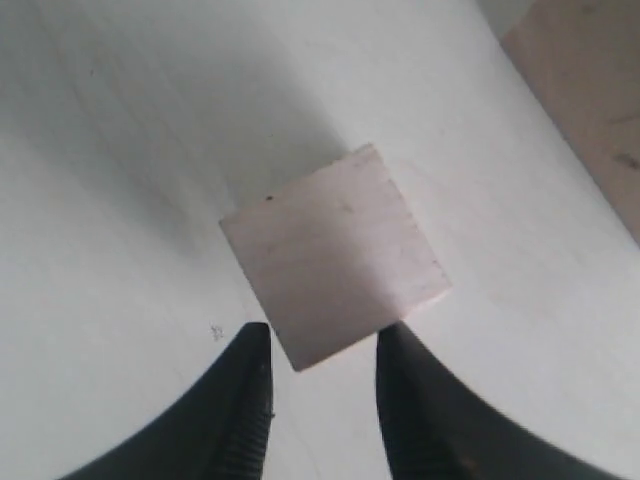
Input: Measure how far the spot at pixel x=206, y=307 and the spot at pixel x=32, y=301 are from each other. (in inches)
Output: 2.2 inches.
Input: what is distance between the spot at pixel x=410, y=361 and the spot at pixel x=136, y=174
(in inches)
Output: 4.3 inches.
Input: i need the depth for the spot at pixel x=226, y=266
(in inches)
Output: 6.1 inches.
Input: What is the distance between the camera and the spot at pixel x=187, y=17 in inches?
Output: 6.4 inches.
